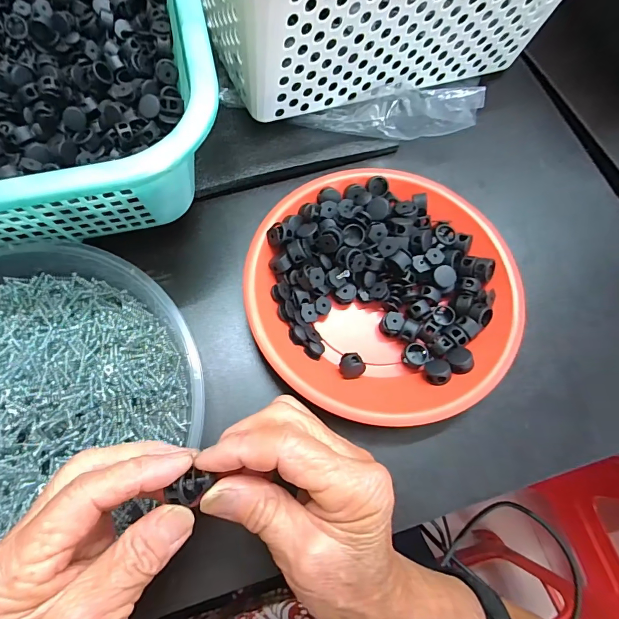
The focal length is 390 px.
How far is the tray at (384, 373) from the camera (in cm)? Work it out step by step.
Endpoints: (242, 297), (525, 297)
Real size ≈ 20.8 cm
Size in pixels = 525 - 242 = 283 px
Distance = focal length · real size / size in pixels = 390 · 20.8 / 283 = 28.7 cm
